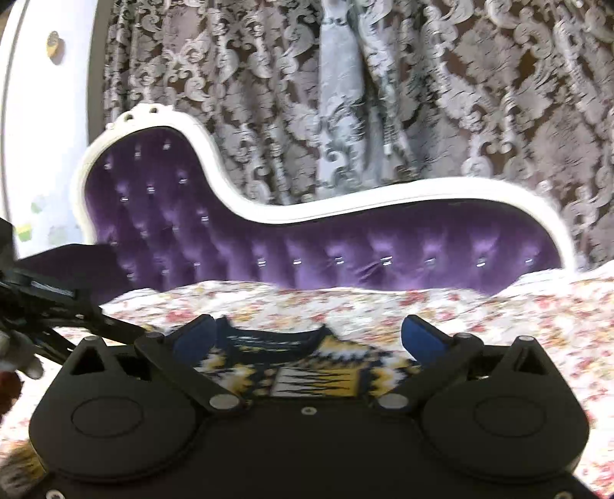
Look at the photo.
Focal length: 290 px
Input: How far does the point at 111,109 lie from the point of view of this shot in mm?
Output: Approximately 713 mm
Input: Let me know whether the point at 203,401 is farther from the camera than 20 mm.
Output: Yes
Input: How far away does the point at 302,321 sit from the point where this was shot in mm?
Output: Approximately 433 mm
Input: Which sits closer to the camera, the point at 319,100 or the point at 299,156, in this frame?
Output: The point at 319,100
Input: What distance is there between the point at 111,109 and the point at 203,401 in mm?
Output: Approximately 1062 mm
